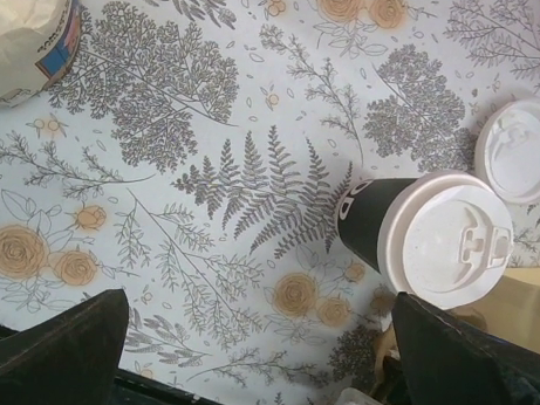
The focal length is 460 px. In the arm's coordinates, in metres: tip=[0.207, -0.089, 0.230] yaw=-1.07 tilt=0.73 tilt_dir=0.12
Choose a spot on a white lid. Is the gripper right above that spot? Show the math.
White lid: at (525, 144)
Spot straight below the gripper: (174, 215)
Error right in the picture ≈ 0.306 m
Error up in the picture ≈ 0.056 m
Picture right, in the arm's axes = (cos(yaw), sin(yaw)) = (cos(-1.07), sin(-1.07)) = (0.480, -0.877)
Picture up, in the arm's axes = (-sin(yaw), cos(yaw)) = (0.877, 0.480)
Move = error right · picture right + error up · picture up = 0.306 · (0.480, -0.877) + 0.056 · (0.877, 0.480) = (0.196, -0.241) m
Goal = tip + move = (0.207, -0.089) + (0.196, -0.241) = (0.403, -0.330) m
Length of the move = √(0.196² + (-0.241)²) = 0.311 m
Lined up (within 0.02 m)? 0.311 ≥ 0.02, so no
